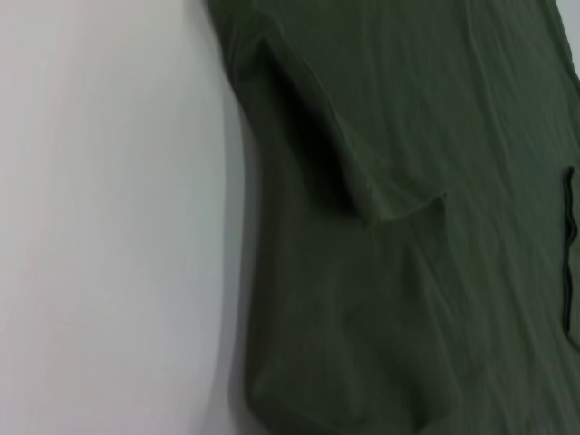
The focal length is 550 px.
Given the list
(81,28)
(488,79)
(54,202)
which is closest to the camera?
(54,202)

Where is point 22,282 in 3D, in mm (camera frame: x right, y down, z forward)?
(-67, 16, 143)

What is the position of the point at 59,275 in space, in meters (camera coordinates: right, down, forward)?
(-0.060, 0.015, 0.150)

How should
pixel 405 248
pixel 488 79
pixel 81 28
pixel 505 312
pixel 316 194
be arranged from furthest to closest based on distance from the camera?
pixel 488 79, pixel 505 312, pixel 405 248, pixel 316 194, pixel 81 28

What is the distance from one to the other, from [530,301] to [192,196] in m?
0.264

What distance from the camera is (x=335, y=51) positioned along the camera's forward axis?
0.279 meters

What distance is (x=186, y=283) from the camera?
0.584ft

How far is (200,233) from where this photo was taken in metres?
0.188

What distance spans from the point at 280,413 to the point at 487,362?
0.156 metres

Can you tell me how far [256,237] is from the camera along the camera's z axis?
20.6 centimetres

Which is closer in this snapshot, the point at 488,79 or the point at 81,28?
the point at 81,28

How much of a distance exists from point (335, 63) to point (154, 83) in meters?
0.114

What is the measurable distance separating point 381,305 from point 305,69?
0.104 m

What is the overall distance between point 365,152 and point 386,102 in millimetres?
72

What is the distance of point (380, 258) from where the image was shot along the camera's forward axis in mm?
248

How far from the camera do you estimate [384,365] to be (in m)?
0.227

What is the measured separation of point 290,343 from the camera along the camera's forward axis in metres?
0.194

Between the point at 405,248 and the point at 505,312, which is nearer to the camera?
the point at 405,248

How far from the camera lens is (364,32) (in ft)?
1.002

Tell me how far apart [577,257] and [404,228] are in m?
0.245

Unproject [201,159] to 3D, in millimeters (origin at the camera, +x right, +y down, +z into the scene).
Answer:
(-29, -22, 198)

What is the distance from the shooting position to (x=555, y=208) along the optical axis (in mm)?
437

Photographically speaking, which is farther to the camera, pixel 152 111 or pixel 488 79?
pixel 488 79
